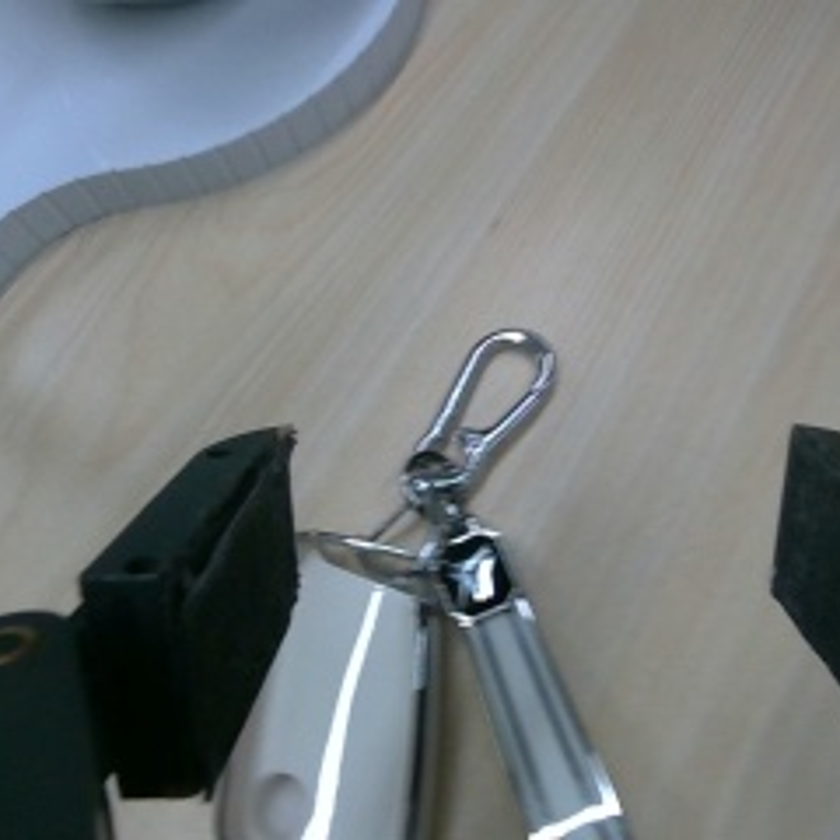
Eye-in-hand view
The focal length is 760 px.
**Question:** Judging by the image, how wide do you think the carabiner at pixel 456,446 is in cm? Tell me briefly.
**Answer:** Close to 1.8 centimeters.

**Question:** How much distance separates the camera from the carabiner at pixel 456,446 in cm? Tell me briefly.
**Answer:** Looks like 18.7 centimeters.

